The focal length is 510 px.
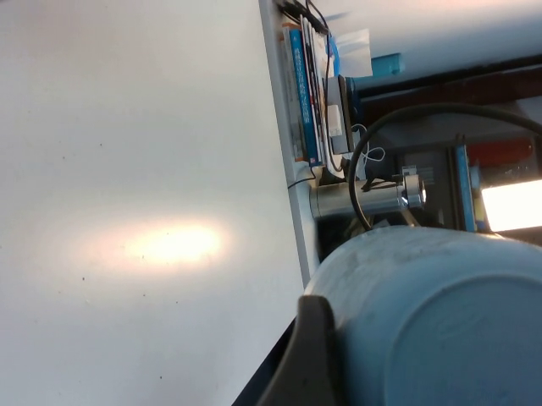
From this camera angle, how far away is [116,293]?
1.463ft

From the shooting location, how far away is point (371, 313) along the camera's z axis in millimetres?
113

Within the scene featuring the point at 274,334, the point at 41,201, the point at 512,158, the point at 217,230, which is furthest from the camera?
the point at 512,158

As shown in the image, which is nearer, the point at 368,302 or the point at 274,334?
the point at 368,302

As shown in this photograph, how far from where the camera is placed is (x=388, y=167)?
2.170 m

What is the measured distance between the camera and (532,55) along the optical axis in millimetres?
1925

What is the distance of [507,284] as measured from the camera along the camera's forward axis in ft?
0.344

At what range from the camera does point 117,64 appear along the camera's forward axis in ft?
1.631

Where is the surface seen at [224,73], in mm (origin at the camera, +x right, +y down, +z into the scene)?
(-62, -200, 746)

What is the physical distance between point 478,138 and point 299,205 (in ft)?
4.438

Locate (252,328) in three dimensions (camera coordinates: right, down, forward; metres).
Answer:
(-0.021, 0.164, 0.705)

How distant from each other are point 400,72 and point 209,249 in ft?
4.253

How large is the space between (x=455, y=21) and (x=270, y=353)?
107.0cm

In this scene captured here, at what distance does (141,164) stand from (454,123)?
1.846 meters

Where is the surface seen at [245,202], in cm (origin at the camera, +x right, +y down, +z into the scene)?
(-3.3, -1.1, 74.7)

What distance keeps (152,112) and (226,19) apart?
31.5cm

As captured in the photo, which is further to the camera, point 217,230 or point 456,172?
point 456,172

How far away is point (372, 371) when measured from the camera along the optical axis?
0.342 feet

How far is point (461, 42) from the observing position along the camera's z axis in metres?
1.612

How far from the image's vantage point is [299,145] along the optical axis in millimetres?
962

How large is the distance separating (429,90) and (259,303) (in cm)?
171.2

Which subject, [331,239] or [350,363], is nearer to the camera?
[350,363]

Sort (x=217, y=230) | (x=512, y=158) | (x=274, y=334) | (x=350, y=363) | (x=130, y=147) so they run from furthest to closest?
1. (x=512, y=158)
2. (x=274, y=334)
3. (x=217, y=230)
4. (x=130, y=147)
5. (x=350, y=363)
